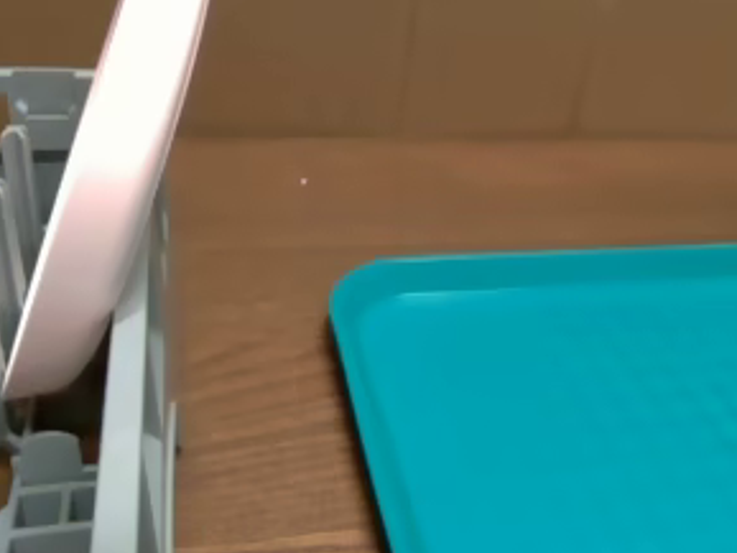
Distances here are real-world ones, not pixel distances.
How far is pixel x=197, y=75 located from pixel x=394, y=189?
16.3 cm.
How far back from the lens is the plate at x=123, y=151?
21.2 cm.
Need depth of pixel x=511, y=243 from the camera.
50.7 cm.
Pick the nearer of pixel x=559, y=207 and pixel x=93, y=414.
Pixel x=93, y=414.
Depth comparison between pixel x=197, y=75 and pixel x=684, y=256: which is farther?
Pixel x=197, y=75.
